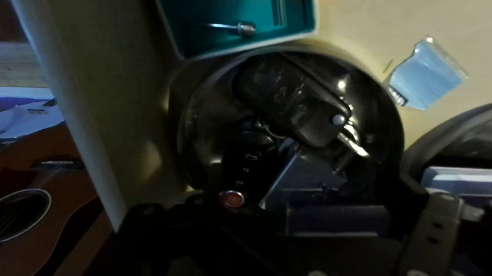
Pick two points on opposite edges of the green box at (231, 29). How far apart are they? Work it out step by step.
True size ~ 6.8 cm
Endpoints: (170, 29), (313, 29)
Apparent size = 313 - 170 = 143 px
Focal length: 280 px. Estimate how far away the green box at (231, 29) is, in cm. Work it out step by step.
Distance from the camera = focal length * true size / apparent size = 280 * 6.8 / 143 = 13.3 cm
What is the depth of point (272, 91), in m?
0.15
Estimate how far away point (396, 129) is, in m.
0.15
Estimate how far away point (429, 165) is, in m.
0.16
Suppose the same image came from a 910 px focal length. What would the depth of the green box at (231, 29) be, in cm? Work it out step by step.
Distance from the camera = focal length * true size / apparent size = 910 * 6.8 / 143 = 43.3 cm
